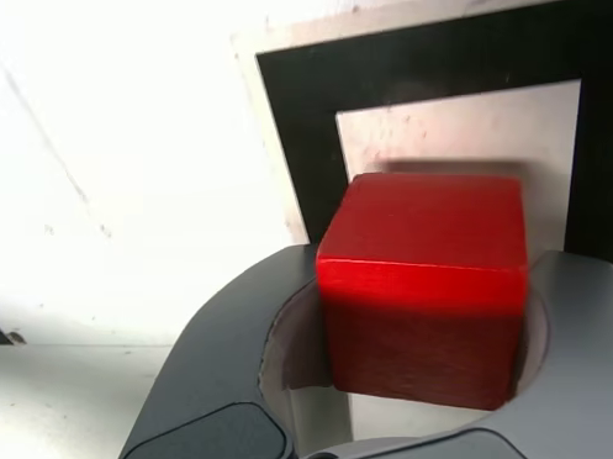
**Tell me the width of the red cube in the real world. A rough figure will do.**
Approximately 40 millimeters.

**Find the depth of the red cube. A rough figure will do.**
Approximately 92 millimeters.

